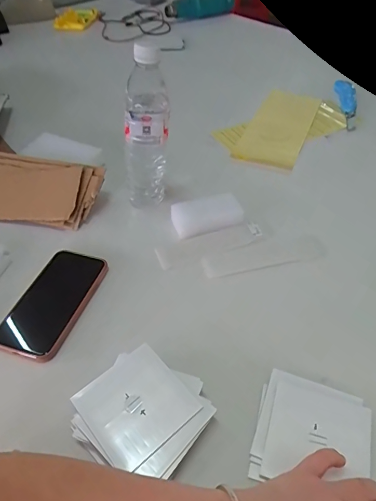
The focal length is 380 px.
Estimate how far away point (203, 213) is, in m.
0.539
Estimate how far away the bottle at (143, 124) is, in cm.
53.3
